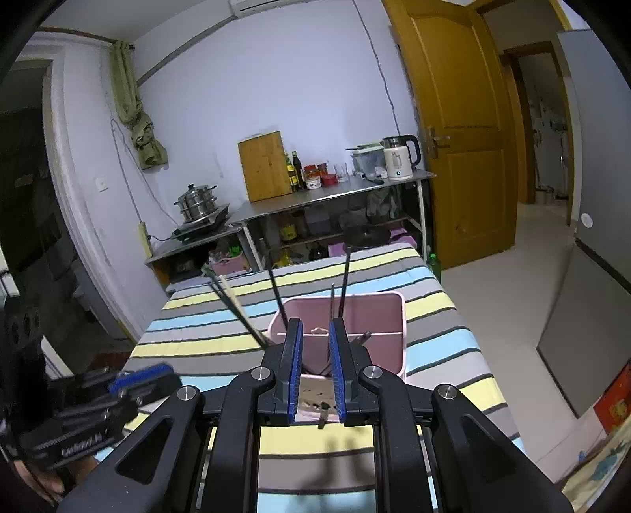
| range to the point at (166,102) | 126.7 cm |
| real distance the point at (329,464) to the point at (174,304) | 65.5 cm |
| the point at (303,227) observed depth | 165.4 cm |
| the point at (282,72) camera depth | 126.4 cm |
